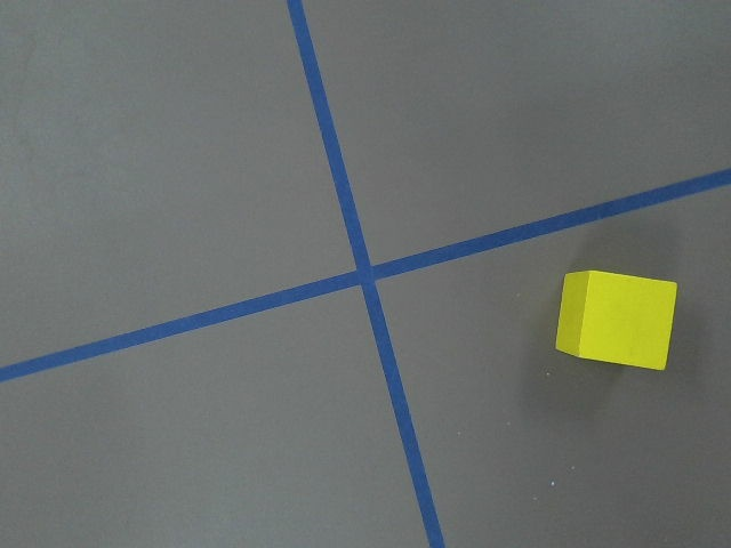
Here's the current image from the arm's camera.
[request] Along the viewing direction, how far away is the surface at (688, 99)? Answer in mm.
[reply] 349 millimeters
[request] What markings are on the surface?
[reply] Two straight blue lines cross each other on it.
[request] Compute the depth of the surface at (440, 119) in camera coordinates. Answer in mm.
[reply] 361 millimeters
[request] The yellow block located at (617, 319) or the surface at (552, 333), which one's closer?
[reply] The yellow block located at (617, 319)
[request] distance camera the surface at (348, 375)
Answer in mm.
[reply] 363 millimeters
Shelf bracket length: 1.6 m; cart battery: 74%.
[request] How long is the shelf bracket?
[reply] 1.6 m
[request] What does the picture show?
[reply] It shows a yellow block on a grey surface marked with two crossing blue lines.
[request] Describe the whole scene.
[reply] A bright yellow block rests on a plain grey surface, on the right side of the view. Two straight blue lines run across the surface and cross near the middle, dividing it into four sections. A few tiny light specks are scattered near the block.
